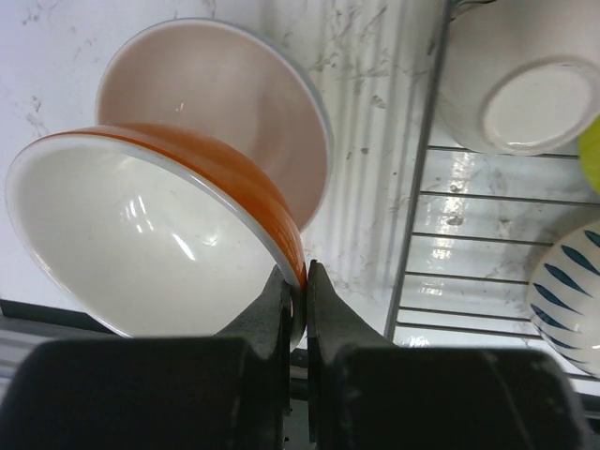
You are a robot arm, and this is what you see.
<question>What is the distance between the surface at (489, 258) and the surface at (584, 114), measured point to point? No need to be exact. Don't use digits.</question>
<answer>thirteen centimetres</answer>
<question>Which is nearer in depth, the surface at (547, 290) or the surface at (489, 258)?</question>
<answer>the surface at (547, 290)</answer>
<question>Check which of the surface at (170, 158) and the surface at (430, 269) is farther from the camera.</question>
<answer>the surface at (430, 269)</answer>
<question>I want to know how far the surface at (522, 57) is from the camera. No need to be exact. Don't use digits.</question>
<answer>seventeen centimetres</answer>
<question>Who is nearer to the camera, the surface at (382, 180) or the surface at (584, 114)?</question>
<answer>the surface at (584, 114)</answer>
